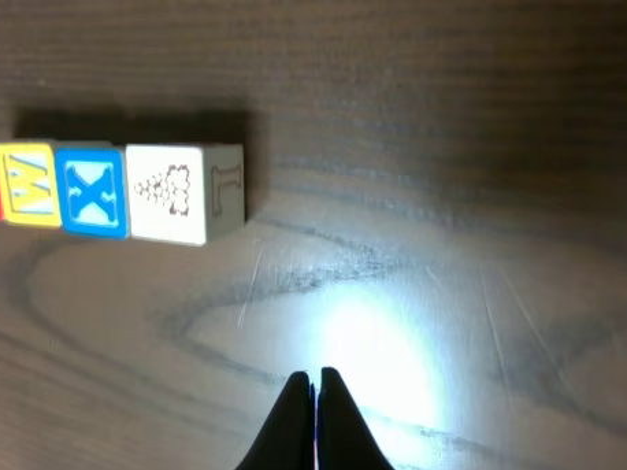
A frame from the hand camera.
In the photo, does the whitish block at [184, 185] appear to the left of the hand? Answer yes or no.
yes
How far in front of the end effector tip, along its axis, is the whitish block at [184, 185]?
2.5 inches
